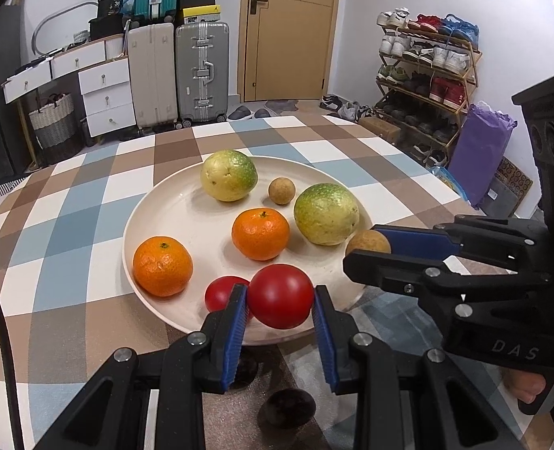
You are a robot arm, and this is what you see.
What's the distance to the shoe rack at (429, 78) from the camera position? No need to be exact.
126 centimeters
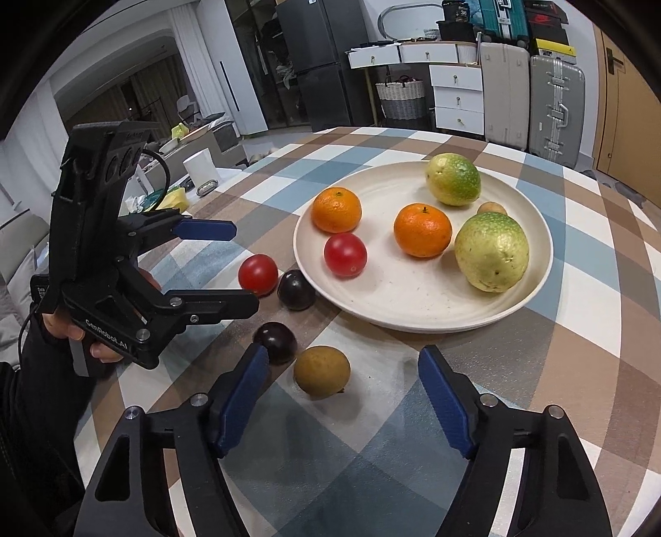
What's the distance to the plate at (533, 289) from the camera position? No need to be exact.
12 centimeters
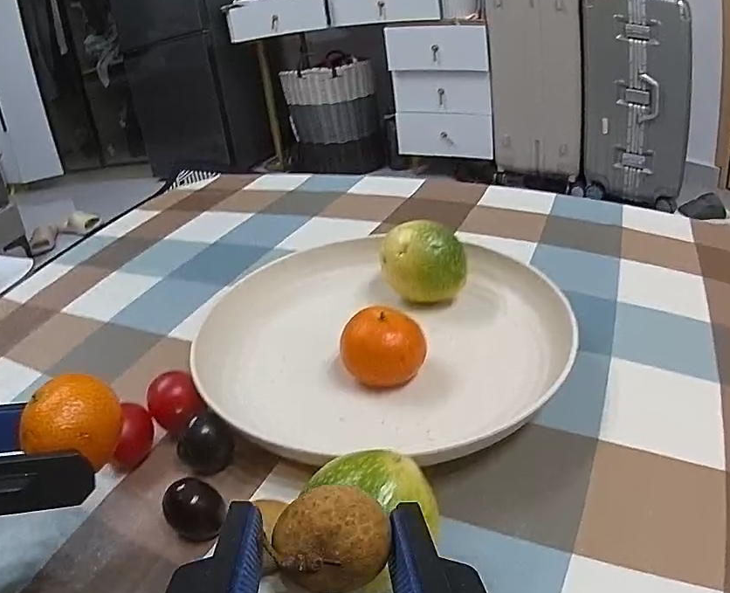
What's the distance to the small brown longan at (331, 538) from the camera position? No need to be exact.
11 centimeters
